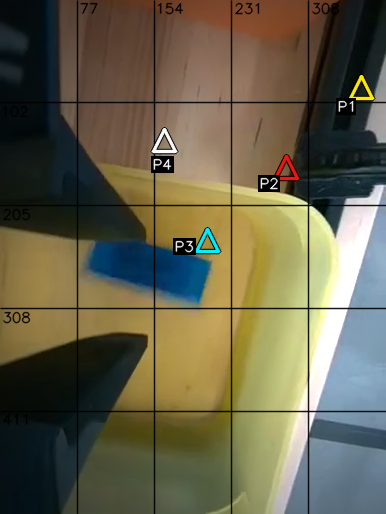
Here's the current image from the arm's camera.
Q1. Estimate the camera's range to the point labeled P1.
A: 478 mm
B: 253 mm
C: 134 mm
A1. C: 134 mm

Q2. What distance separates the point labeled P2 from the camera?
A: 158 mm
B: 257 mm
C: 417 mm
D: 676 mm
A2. A: 158 mm

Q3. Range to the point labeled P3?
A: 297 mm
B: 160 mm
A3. B: 160 mm

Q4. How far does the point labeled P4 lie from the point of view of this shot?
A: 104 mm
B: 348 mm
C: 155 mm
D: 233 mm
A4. C: 155 mm

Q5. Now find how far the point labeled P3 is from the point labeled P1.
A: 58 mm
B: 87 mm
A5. B: 87 mm

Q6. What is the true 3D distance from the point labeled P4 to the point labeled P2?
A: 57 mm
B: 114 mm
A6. A: 57 mm

